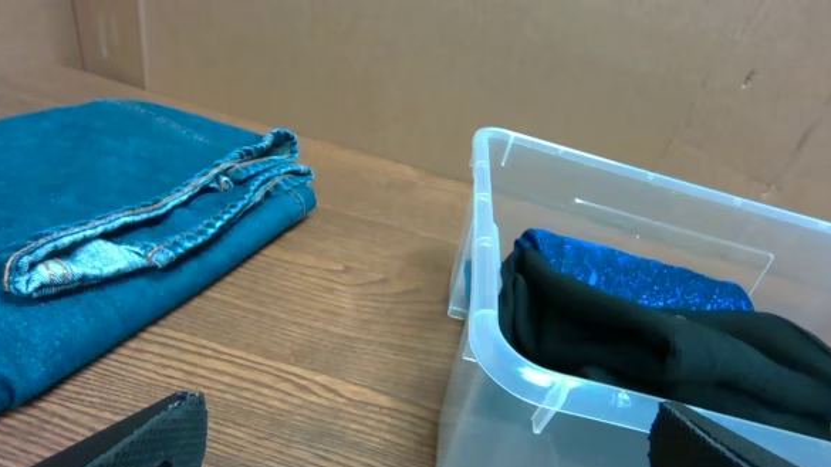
Operator: how much do we shift the wrist sideways to center the fingers on the container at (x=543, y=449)
A: 4.6 cm left
B: 4.6 cm right
Robot: B
Operator: how much do we shift the wrist sideways to center the fingers on the blue cloth at (x=132, y=193)
A: 21.8 cm right
B: 21.8 cm left
Robot: B
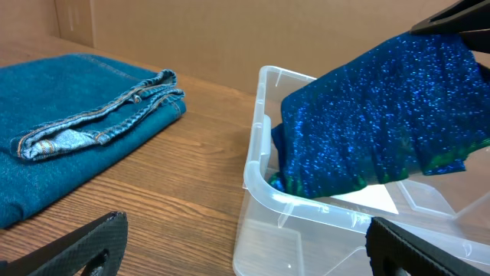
Operator: how much do we shift the wrist sideways to center the fingers on the container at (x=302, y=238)
A: 4.2 cm right
B: 4.2 cm left
Robot: A
Operator: how much do we shift the wrist sideways to center the fingers on the blue cloth at (x=87, y=104)
A: 21.9 cm right
B: 21.9 cm left
Robot: B
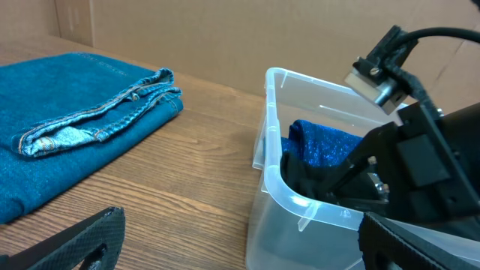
Operator: how much do we shift the wrist sideways to center the fingers on the container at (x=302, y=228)
A: 4.2 cm right
B: 4.2 cm left
Robot: A
Operator: how much do we shift the wrist sideways to center the fingers on the blue cloth at (x=85, y=102)
A: 21.8 cm left
B: 21.8 cm right
Robot: A
